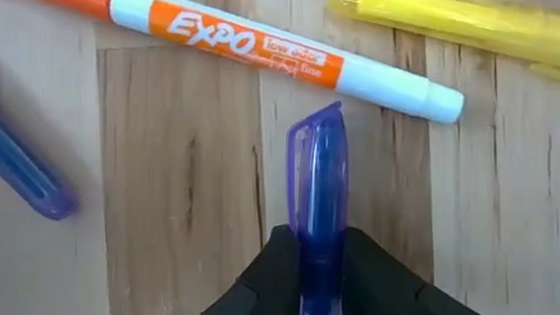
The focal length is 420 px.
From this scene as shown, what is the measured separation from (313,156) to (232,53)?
1.07 inches

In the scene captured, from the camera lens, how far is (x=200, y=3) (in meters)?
0.092

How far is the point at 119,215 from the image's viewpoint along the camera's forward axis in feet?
0.300

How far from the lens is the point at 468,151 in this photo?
0.296ft

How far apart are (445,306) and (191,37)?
7.1cm

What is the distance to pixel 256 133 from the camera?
0.090m

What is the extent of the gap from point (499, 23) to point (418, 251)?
51mm

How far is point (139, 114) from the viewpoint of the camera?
0.091 metres

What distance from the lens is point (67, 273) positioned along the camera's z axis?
0.094m

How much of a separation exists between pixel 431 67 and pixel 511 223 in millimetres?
39

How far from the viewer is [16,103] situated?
9.5cm

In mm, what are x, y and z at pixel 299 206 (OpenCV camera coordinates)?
(4, 11, 90)

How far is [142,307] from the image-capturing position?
9.1 cm

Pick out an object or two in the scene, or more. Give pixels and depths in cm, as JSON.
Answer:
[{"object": "purple marker", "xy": [319, 219], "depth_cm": 8.7}]

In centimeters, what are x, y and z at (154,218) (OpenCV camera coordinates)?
(-2.7, 1.3, 9.0)
